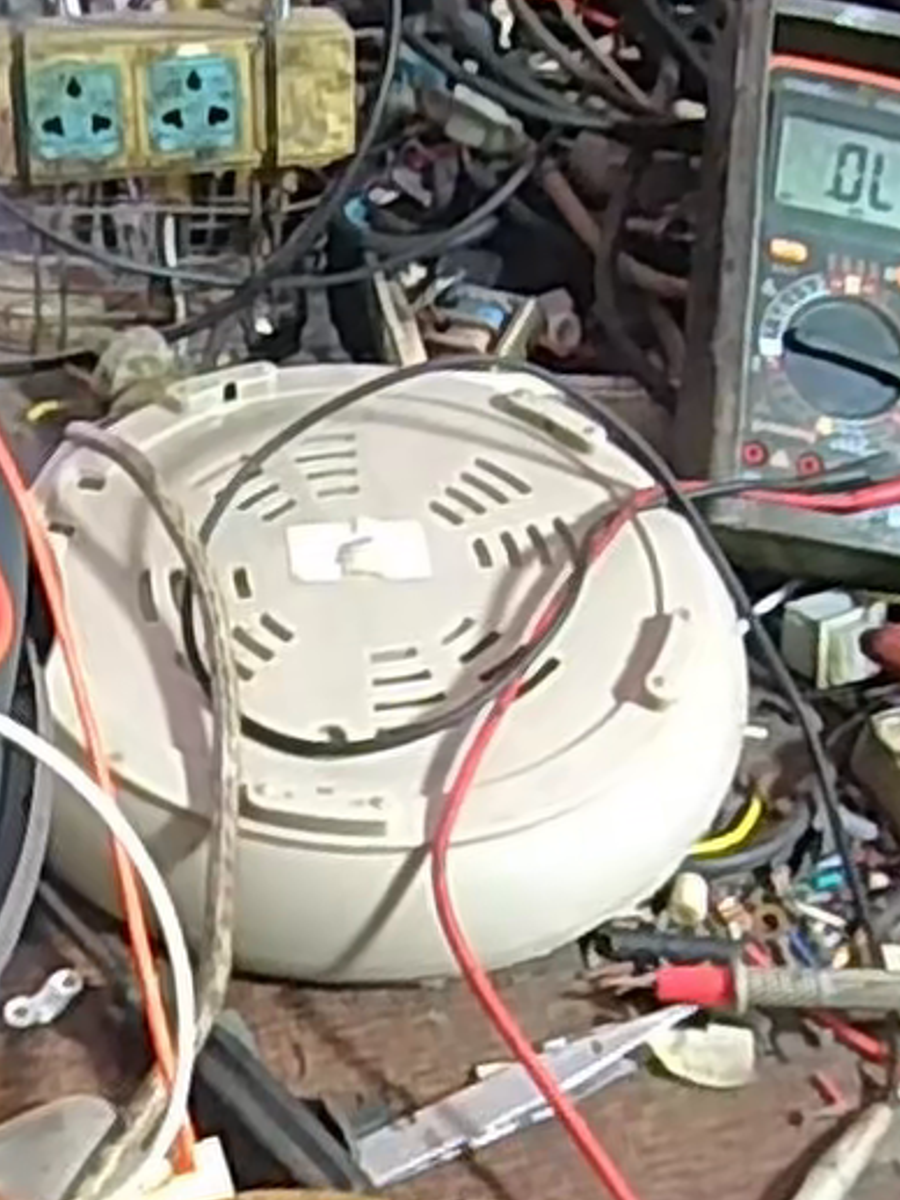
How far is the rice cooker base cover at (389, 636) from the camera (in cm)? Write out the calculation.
Opposite edges: (81, 663), (747, 663)
Physical span ≈ 19.3 cm
Span in pixels = 747 − 81 = 666 px
Focal length ≈ 1580 px
Distance from the camera = focal length × physical span ÷ span in pixels = 1580 × 19.3 ÷ 666 = 45.8 cm
